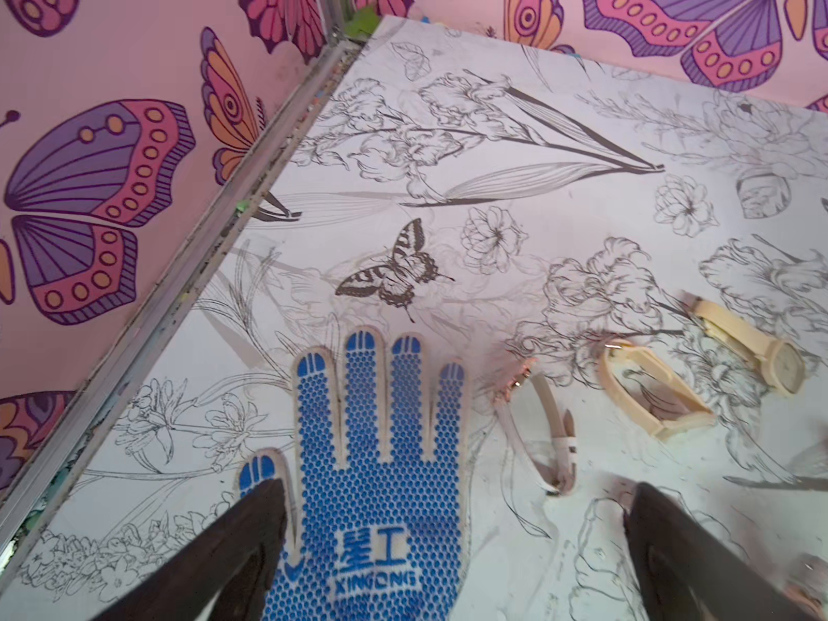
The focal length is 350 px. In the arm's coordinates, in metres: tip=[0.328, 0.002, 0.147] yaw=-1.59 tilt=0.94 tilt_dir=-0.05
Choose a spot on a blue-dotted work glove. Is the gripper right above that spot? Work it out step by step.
Blue-dotted work glove: at (379, 567)
Going straight down, the gripper lands at: (450, 497)
Error right in the picture ≈ -0.039 m
Error up in the picture ≈ -0.033 m
Picture right, in the arm's axes = (cos(yaw), sin(yaw)) = (cos(-1.59), sin(-1.59)) = (-0.019, -1.000)
Picture up, in the arm's axes = (-sin(yaw), cos(yaw)) = (1.000, -0.019)
Move = error right × picture right + error up × picture up = -0.039 × (-0.019, -1.000) + (-0.033) × (1.000, -0.019) = (-0.032, 0.040) m
Goal = tip + move = (0.328, 0.002) + (-0.032, 0.040) = (0.296, 0.042) m
Distance to move = √((-0.032)² + 0.040²) = 0.051 m
Lined up (within 0.02 m)? 0.051 ≥ 0.02, so no
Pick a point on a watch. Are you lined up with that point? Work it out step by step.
Watch: at (772, 354)
Going straight down, the gripper lands at: (450, 497)
Error right in the picture ≈ 0.228 m
Error up in the picture ≈ 0.082 m
Picture right, in the arm's axes = (cos(yaw), sin(yaw)) = (cos(-1.59), sin(-1.59)) = (-0.019, -1.000)
Picture up, in the arm's axes = (-sin(yaw), cos(yaw)) = (1.000, -0.019)
Move = error right × picture right + error up × picture up = 0.228 × (-0.019, -1.000) + 0.082 × (1.000, -0.019) = (0.078, -0.230) m
Goal = tip + move = (0.328, 0.002) + (0.078, -0.230) = (0.406, -0.228) m
Distance to move = √(0.078² + (-0.230)²) = 0.243 m
Lined up (within 0.02 m)? 0.243 ≥ 0.02, so no
